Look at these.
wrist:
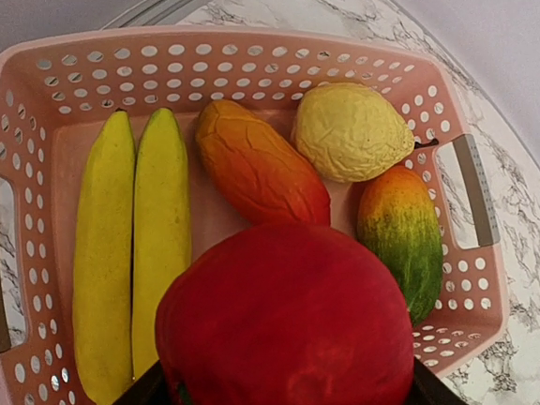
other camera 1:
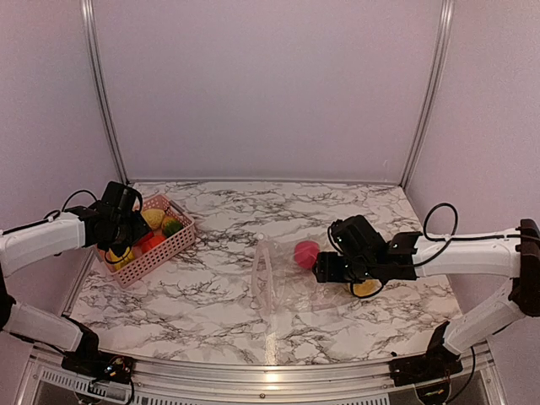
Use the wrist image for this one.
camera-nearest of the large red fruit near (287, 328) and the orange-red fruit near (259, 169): The large red fruit.
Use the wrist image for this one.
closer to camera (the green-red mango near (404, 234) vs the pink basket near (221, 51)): The pink basket.
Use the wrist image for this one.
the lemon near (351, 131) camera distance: 17.9 cm.
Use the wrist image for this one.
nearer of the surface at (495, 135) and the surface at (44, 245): The surface at (44, 245).
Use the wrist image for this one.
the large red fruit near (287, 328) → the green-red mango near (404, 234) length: 15.4 cm.
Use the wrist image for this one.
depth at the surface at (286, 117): 23.8 cm.
